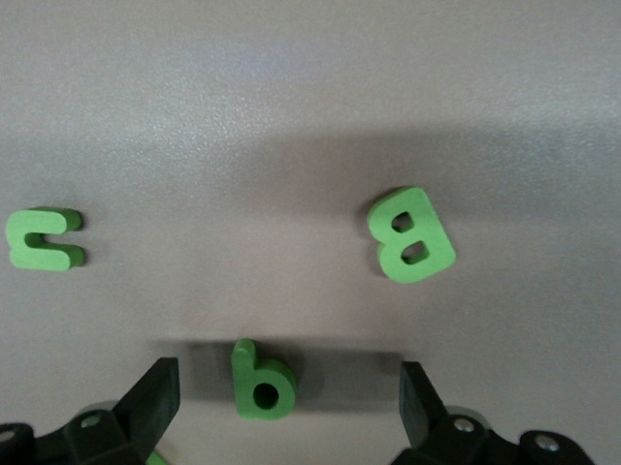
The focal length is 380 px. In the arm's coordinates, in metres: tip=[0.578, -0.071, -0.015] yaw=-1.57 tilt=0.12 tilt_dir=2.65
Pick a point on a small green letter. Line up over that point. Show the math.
Small green letter: pixel (264, 383)
Going straight down, the gripper lands at: (289, 378)
Error right in the picture ≈ -0.009 m
Error up in the picture ≈ 0.004 m
Picture right, in the arm's axes = (cos(yaw), sin(yaw)) = (cos(-1.57), sin(-1.57)) = (0.001, -1.000)
Picture up, in the arm's axes = (-sin(yaw), cos(yaw)) = (1.000, 0.001)
Move = error right * picture right + error up * picture up = -0.009 * (0.001, -1.000) + 0.004 * (1.000, 0.001) = (0.004, 0.009) m
Target = tip + move = (0.578, -0.071) + (0.004, 0.009) = (0.582, -0.062) m
Distance to move = sqrt(0.004^2 + 0.009^2) = 0.010 m
Lined up already (within 0.02 m)? 0.010 < 0.02, so yes
